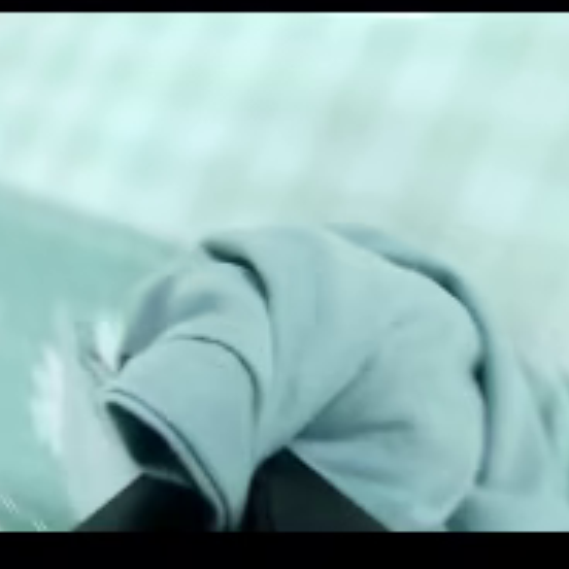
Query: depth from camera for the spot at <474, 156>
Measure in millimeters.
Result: 472 millimeters.
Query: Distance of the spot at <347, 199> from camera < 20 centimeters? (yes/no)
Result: No.
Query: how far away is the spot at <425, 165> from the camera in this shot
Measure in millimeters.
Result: 481 millimeters.
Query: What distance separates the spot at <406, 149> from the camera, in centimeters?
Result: 49.0 centimeters.
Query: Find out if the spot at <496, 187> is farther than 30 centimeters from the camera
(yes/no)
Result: Yes.
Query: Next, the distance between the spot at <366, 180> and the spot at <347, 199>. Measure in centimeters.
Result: 1.8 centimeters.
